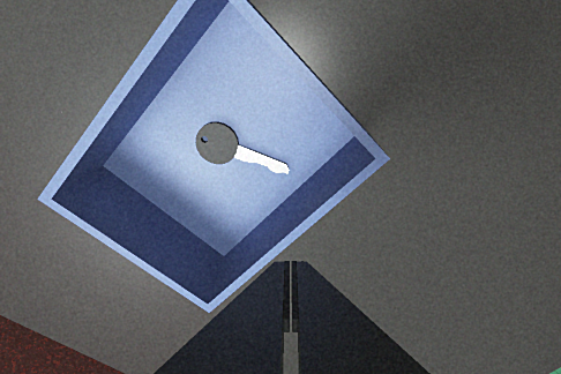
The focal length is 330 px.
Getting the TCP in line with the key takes 3.6 cm to the left and 2.0 cm up.
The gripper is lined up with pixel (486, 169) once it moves 12.5 cm to the right and 0.4 cm up.
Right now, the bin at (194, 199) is 11.3 cm from the gripper tips.
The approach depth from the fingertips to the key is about 8.8 cm.
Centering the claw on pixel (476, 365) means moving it 16.5 cm to the right and 18.2 cm down.
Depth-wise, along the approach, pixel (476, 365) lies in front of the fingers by 9.1 cm.
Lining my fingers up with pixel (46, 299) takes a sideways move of 19.3 cm to the left.
